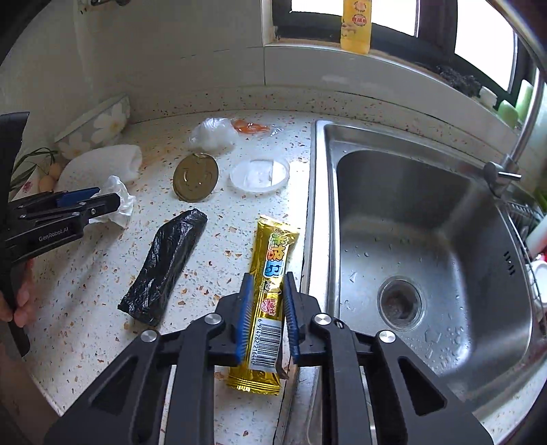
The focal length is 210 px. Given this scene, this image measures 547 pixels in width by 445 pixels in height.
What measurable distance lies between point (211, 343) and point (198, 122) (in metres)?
0.38

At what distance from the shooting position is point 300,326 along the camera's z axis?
3.06 inches

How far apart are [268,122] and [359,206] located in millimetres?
227

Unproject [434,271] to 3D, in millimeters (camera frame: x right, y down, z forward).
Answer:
(343, 87, 332)

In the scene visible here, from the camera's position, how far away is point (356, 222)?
1.309 feet

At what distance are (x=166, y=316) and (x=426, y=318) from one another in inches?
16.04

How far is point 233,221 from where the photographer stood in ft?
0.62

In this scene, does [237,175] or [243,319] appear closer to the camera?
[243,319]

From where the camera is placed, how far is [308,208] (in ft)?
0.64

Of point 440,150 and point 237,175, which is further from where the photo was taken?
point 440,150

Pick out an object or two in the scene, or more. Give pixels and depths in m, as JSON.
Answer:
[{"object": "rolled black bag", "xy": [168, 264], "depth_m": 0.145}, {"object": "gold snack wrapper", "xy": [268, 294], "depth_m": 0.118}, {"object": "sink", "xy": [427, 246], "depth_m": 0.364}]

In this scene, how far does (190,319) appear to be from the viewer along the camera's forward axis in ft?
0.45

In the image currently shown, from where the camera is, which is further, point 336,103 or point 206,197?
point 336,103

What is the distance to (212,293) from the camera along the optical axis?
149 mm

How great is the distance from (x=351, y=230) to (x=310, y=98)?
0.870 ft

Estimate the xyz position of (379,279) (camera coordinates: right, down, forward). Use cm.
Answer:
(20.6, 9.3, 34.5)

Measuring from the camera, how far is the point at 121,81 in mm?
311

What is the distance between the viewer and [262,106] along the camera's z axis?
1.140ft
